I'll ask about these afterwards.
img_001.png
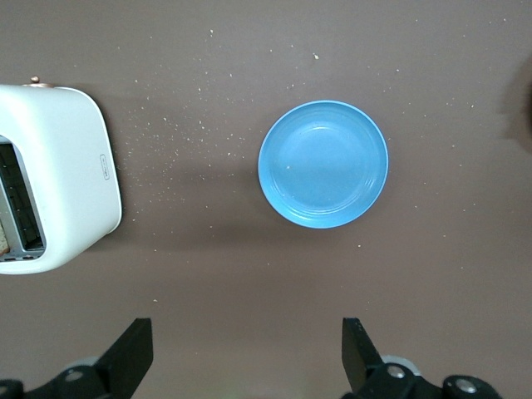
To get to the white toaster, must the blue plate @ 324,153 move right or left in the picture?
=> Left
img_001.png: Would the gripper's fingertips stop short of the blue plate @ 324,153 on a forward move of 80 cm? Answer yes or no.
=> No
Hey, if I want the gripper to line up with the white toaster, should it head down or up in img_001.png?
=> Up
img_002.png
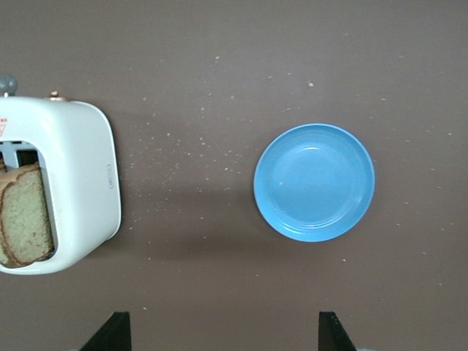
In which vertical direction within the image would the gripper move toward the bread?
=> Up
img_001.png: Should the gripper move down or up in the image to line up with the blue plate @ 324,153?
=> Up
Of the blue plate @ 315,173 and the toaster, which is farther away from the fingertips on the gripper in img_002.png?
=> The blue plate
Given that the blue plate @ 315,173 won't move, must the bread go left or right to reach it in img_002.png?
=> Right
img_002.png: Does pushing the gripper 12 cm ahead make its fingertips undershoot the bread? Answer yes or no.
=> Yes
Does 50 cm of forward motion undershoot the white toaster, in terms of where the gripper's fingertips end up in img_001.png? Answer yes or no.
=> No
